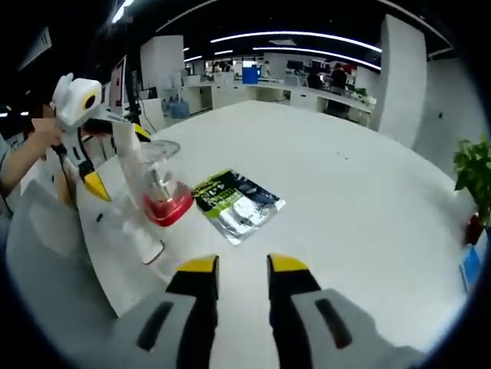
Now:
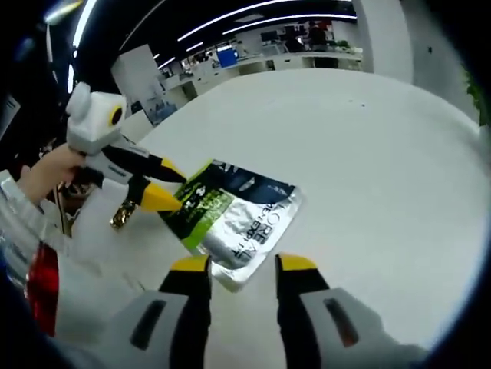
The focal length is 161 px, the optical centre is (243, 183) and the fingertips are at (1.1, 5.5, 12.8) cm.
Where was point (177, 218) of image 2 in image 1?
[201, 199]
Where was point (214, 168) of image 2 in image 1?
[230, 175]
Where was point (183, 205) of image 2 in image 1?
[206, 192]
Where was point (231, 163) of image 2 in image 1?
[242, 175]
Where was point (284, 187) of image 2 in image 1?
[272, 198]
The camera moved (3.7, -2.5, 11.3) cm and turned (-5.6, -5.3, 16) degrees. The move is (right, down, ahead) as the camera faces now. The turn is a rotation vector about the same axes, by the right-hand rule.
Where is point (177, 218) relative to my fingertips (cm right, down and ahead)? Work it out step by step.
Same point in image 1: (201, 199)
Lens distortion: too large to triangulate
Depth ≈ 18.2 cm
Right of the camera ≈ -8.1 cm
Down from the camera ≈ 4.4 cm
Offset = (right, down, depth) − fingertips = (-8.1, 4.4, 18.2) − (1.1, 5.5, 12.8) = (-9.2, -1.1, 5.4) cm
If I closed now, would that point be between the fingertips? no
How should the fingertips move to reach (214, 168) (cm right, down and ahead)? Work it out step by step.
Same point in image 1: (230, 175)
Lens distortion: small
Corrected for the turn = (230, 175) rotated by (5.6, 5.3, -16) degrees = (241, 161)
Shift in x = 241 − 214 = 27 px
Pixels from centre = 241 − 243 = -2 px
Depth = (focal length × move right − pixels from centre × move ahead) / shift = (161 × 3.7 − (-2) × 11.3) / 27 = (595.7 − (-22.6)) / 27 = 618.3 / 27 = 22.9 cm
Right of the camera ≈ -4.3 cm
Down from the camera ≈ -2.1 cm
Offset = (right, down, depth) − fingertips = (-4.3, -2.1, 22.9) − (1.1, 5.5, 12.8) = (-5.4, -7.6, 10.1) cm
If I closed now, would that point be between the fingertips? no
